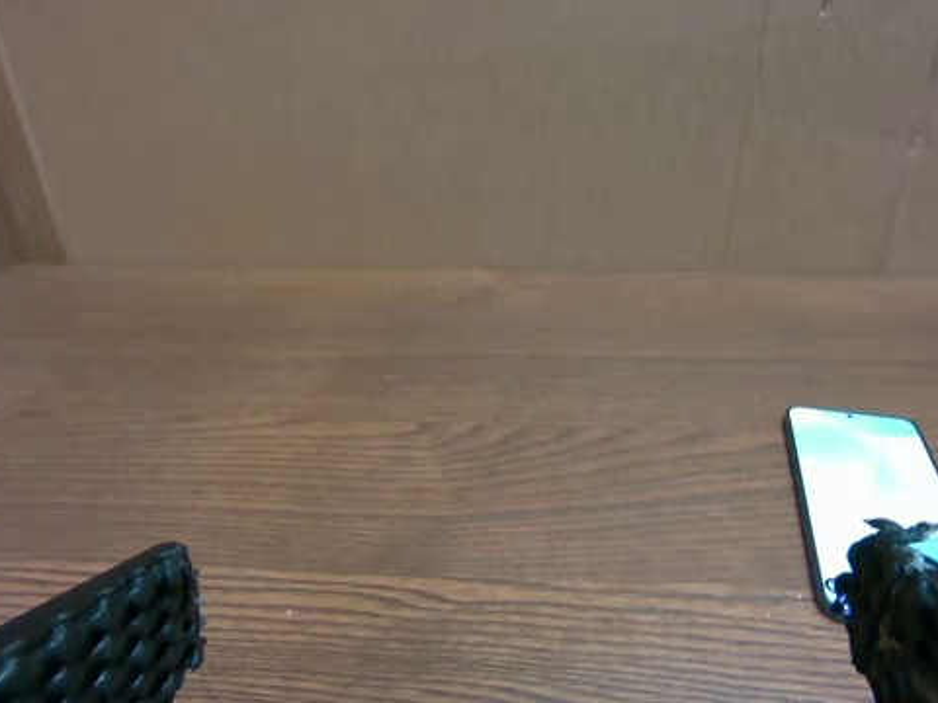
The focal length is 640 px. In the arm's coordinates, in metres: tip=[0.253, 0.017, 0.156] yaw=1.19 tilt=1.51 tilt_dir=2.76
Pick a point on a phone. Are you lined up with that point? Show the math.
Phone: at (862, 459)
Going straight down, the gripper lands: below the image
Error right in the image ≈ 0.203 m
Error up in the image ≈ 0.212 m
Image right, in the arm's axes = (cos(yaw), sin(yaw)) = (cos(1.19), sin(1.19)) = (0.372, 0.928)
Image up, in the arm's axes = (-sin(yaw), cos(yaw)) = (-0.928, 0.372)
Move = error right · image right + error up · image up = 0.203 · (0.372, 0.928) + 0.212 · (-0.928, 0.372) = (-0.121, 0.267) m
Target = tip + move = (0.253, 0.017) + (-0.121, 0.267) = (0.132, 0.284) m
Length of the move = √((-0.121)² + 0.267²) = 0.293 m
Lined up (within 0.02 m)? 0.293 ≥ 0.02, so no
